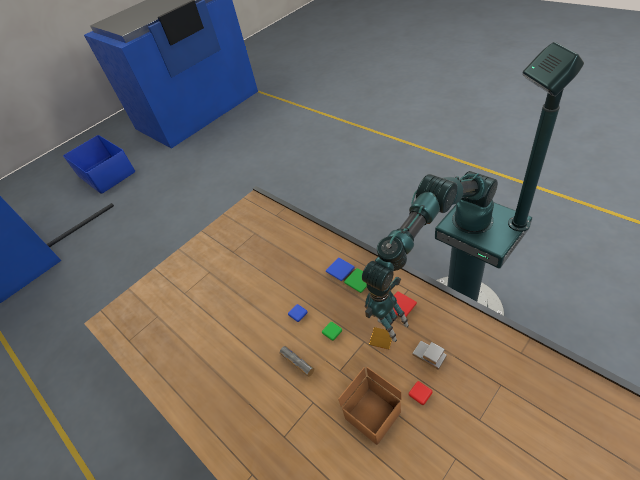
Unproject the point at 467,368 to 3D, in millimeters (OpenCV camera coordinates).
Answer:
(491, 428, 1410)

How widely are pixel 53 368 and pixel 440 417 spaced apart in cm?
248.4

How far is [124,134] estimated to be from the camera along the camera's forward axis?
14.868 feet

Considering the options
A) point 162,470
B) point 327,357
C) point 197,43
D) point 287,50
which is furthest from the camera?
point 287,50

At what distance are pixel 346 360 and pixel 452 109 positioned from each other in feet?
10.230

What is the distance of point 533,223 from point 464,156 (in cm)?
84.9

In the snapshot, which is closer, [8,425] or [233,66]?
[8,425]

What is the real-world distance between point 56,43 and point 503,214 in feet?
14.822

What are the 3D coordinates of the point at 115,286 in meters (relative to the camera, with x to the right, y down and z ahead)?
(-1.483, 0.337, 3.070)

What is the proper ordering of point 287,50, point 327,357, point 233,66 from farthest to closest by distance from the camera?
point 287,50 > point 233,66 > point 327,357

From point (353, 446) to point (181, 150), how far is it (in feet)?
11.604

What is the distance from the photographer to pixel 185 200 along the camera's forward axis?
361.3 centimetres

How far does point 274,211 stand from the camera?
81.77 inches

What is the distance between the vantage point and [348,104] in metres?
4.240

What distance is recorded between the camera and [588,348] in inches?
88.35

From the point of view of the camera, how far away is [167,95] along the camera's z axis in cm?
393.4

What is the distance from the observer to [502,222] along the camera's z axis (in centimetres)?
186.7

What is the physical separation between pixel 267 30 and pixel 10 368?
5.022 m

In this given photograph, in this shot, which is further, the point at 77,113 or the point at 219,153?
the point at 77,113

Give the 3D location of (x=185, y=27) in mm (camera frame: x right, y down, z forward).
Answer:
(-1196, -1890, 3766)

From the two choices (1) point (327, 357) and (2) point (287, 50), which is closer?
(1) point (327, 357)

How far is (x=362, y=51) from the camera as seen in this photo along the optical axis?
497.6cm

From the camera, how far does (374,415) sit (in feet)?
4.434
